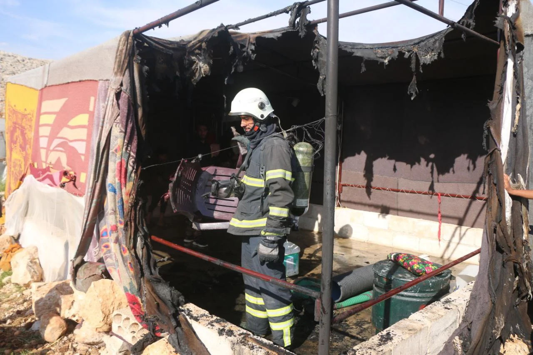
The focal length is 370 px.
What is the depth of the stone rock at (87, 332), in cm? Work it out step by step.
Edges: (76, 326), (101, 343)
Real span ≈ 30.8 cm
Span in the image = √((101 - 76)² + (343 - 326)²) = 30 px
Depth = focal length × real span / span in the image = 370 × 30.8 / 30 = 379.9 cm
